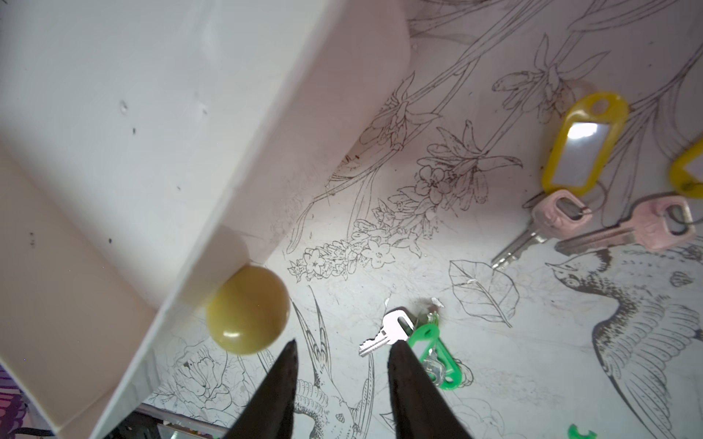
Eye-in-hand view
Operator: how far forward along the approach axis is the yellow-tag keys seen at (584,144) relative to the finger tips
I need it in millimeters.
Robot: 57 mm
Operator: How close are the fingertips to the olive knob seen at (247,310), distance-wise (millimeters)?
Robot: 42 mm
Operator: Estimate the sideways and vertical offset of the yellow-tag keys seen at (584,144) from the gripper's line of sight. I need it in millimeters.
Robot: right: 112 mm, up: 64 mm
